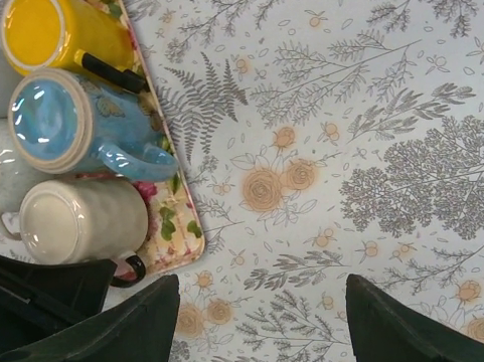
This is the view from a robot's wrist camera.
**Question:** In the camera view, which horizontal direction from the gripper is the floral tray at (174, 244) in?
**Answer:** left

**Question:** Left or right: which way does the white mug at (77, 219) travel to reach the floral tray at (174, 244) in this shot?
**Answer:** right

**Question:** Can you say whether moving the gripper left would take it away from the yellow mug at (50, 26)? Write 1 for yes and 0 for no.
**Answer:** 0

**Question:** To get the floral tray at (174, 244) onto the yellow mug at (50, 26), is the required image direction down or up?
**Answer:** up

**Question:** Image question: is the white mug at (77, 219) up or down from the yellow mug at (50, 26)?
**Answer:** down

